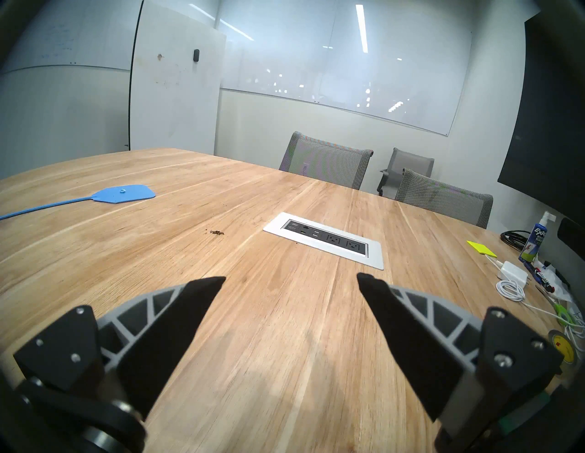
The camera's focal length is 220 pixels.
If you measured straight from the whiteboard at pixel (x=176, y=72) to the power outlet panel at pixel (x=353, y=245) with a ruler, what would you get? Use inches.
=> approximately 98.1 inches
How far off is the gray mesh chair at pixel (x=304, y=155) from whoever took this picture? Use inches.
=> approximately 46.5 inches
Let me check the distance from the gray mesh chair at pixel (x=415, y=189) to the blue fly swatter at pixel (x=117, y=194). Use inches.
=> approximately 42.8 inches
